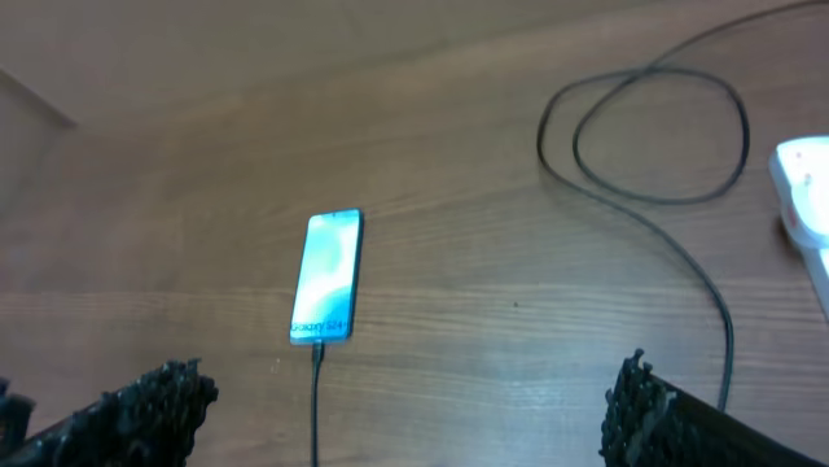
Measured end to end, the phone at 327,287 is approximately 16 centimeters.
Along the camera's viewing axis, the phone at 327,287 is 48 centimeters out.
